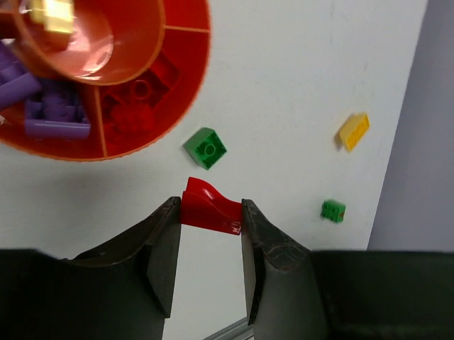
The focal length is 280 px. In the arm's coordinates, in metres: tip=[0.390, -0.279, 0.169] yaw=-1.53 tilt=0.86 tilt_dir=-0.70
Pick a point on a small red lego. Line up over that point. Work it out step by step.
Small red lego: at (206, 202)
Going straight down, the gripper lands at: (211, 203)
Offset right in the picture: about -0.010 m
Offset up in the picture: about 0.006 m
Picture right, in the arm's axes = (cos(yaw), sin(yaw)) = (cos(-1.53), sin(-1.53)) = (0.041, -0.999)
Picture up, in the arm's axes = (-sin(yaw), cos(yaw)) = (0.999, 0.041)
Move = offset right * picture right + offset up * picture up = -0.010 * (0.041, -0.999) + 0.006 * (0.999, 0.041) = (0.006, 0.010) m
Goal = tip + move = (0.390, -0.279) + (0.006, 0.010) = (0.396, -0.269) m
Distance to move = sqrt(0.006^2 + 0.010^2) = 0.012 m
Lined up before the move (within 0.02 m)? 0.012 < 0.02, so yes
